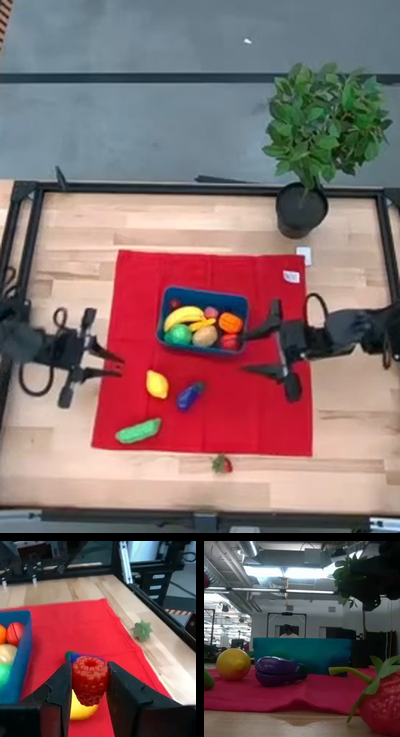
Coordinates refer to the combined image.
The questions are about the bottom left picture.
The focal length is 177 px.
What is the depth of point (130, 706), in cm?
6.7
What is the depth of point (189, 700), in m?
0.238
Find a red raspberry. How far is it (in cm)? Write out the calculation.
Location: (89, 680)
Endpoints: (90, 657), (90, 705)
Size in pixels = 705 − 657 = 48 px
True size ≈ 2.5 cm
Distance from the camera = focal length × true size / size in pixels = 177 × 2.5 / 48 = 9.2 cm
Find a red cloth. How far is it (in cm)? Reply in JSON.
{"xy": [109, 634], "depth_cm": 36.7}
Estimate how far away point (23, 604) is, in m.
0.499
